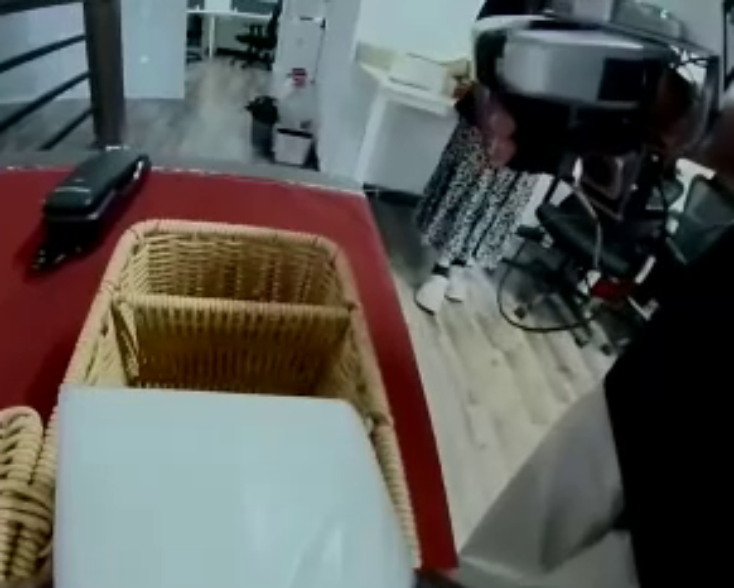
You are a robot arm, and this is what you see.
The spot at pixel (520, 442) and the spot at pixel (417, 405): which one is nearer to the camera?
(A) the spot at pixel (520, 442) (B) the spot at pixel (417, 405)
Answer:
(B)
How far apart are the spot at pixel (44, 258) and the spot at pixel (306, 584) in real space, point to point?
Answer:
1 foot.
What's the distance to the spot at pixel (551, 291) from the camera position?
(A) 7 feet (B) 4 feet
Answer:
(A)
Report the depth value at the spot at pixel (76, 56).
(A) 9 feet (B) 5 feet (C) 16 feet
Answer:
(A)
